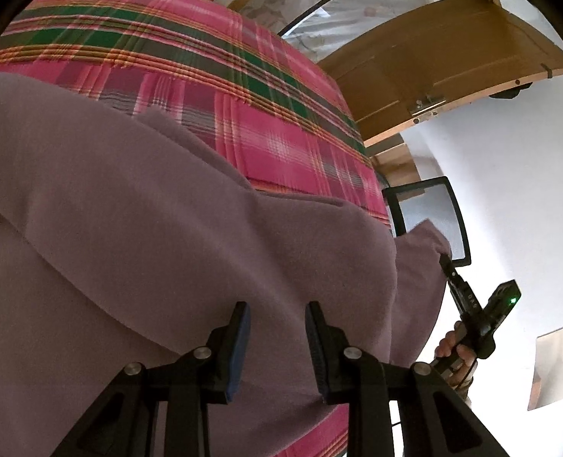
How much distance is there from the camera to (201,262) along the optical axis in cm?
11.6

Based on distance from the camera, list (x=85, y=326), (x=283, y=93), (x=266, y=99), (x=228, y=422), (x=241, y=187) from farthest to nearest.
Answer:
1. (x=283, y=93)
2. (x=266, y=99)
3. (x=241, y=187)
4. (x=228, y=422)
5. (x=85, y=326)

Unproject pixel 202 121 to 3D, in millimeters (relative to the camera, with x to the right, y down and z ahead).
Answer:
(-69, -96, 184)

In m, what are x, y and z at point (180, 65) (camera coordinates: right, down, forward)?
(-0.102, -0.171, 0.182)

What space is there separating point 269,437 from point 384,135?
106.0 centimetres

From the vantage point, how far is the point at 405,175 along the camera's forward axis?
107.7cm

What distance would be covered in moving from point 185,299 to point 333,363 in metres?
0.079

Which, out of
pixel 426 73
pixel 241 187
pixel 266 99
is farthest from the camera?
pixel 426 73

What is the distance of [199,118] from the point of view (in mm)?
183

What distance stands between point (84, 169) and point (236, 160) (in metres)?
0.133

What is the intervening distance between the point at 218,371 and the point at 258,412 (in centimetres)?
8.5

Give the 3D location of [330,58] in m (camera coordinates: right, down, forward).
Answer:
(0.362, -1.263, 1.369)

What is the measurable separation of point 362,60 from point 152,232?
1569 mm

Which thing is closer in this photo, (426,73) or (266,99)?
(266,99)

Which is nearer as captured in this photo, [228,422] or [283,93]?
[228,422]

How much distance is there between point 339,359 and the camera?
2.85 inches

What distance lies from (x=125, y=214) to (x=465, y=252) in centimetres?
105.3

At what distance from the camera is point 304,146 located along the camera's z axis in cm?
29.1

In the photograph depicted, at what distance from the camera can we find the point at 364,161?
446mm

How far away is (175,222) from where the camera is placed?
11.2 centimetres

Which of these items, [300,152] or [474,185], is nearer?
[300,152]

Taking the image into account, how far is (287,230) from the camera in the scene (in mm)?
160

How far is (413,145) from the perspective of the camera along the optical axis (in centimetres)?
108.0
